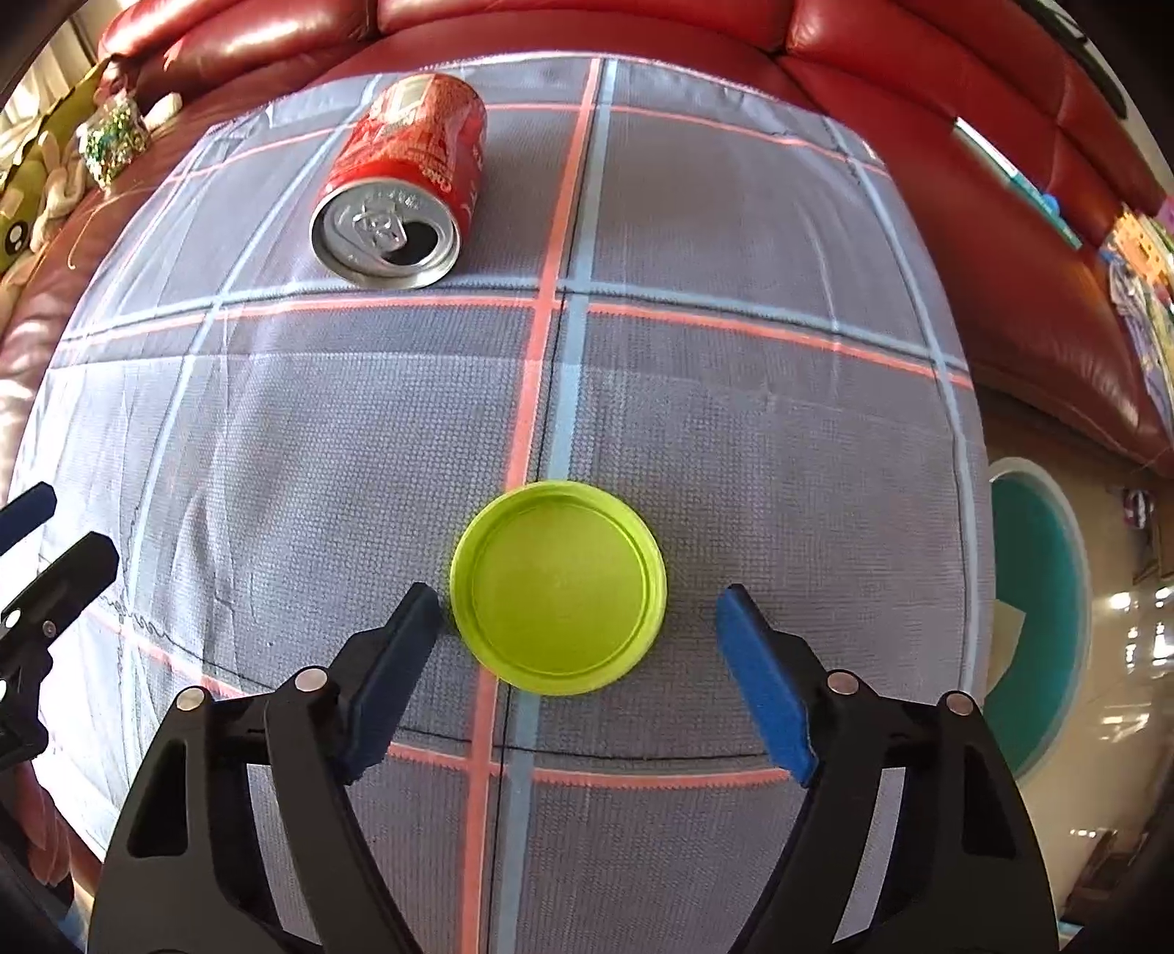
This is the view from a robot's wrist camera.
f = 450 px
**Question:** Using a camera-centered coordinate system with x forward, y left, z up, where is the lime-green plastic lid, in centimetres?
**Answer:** (11.9, 0.4, -3.0)

